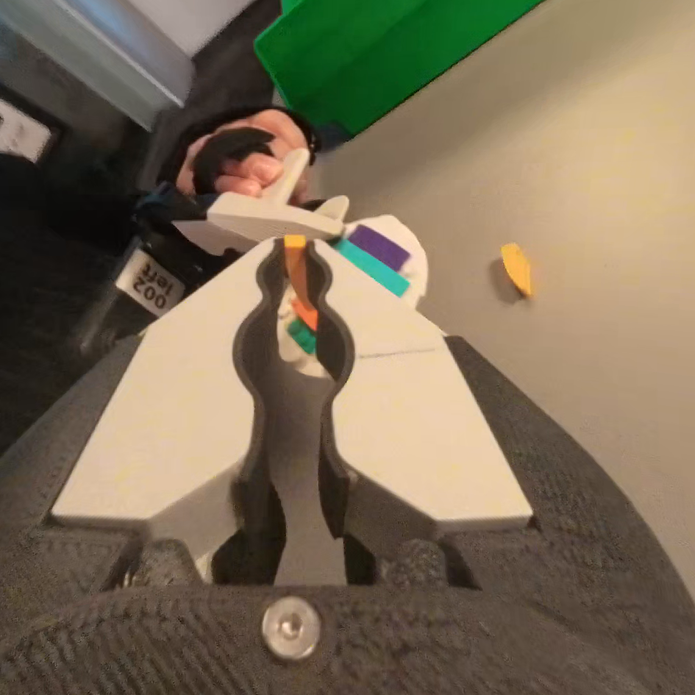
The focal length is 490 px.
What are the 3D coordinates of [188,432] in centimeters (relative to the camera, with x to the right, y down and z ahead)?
(-2.5, 1.2, 7.6)

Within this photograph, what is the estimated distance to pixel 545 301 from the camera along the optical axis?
0.723ft

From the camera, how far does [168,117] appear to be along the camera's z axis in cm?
279.9

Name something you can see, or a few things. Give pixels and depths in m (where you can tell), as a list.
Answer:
- beige table (661, 335): 0.191 m
- build (376, 263)

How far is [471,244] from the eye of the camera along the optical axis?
0.830 ft

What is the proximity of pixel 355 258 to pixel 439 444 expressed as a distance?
10.1 cm

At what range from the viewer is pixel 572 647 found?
5.6 centimetres

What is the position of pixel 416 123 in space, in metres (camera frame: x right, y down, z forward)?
(0.043, -0.149, 0.310)

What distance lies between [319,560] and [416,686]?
0.20 m

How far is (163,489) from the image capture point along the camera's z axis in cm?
6.9

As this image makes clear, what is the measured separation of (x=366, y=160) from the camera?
0.33m

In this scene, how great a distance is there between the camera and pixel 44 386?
25.1cm

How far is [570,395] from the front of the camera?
0.20m
